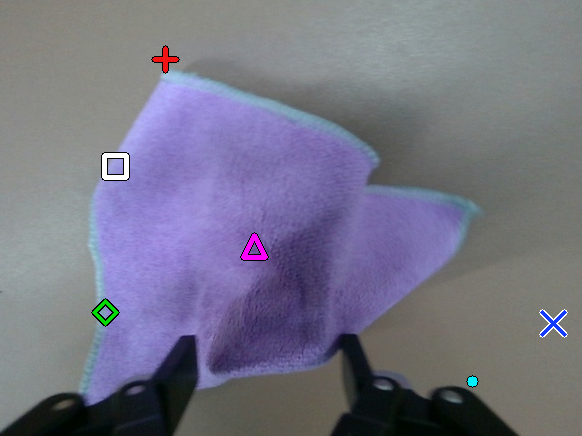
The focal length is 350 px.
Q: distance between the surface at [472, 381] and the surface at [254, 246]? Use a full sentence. The direct distance between the surface at [472, 381] and the surface at [254, 246] works out to 0.160 meters.
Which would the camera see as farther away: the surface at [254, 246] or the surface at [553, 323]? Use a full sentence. Depth comparison of the surface at [254, 246] and the surface at [553, 323]: the farther is the surface at [553, 323].
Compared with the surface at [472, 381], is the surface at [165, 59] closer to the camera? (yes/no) yes
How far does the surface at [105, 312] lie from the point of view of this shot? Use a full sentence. The estimated depth of the surface at [105, 312] from the camera is 0.208 meters.
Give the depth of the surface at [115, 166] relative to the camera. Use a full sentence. The surface at [115, 166] is at a depth of 0.177 meters.
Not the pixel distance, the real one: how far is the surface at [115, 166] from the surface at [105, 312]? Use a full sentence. The real-world distance between the surface at [115, 166] and the surface at [105, 312] is approximately 0.091 meters.
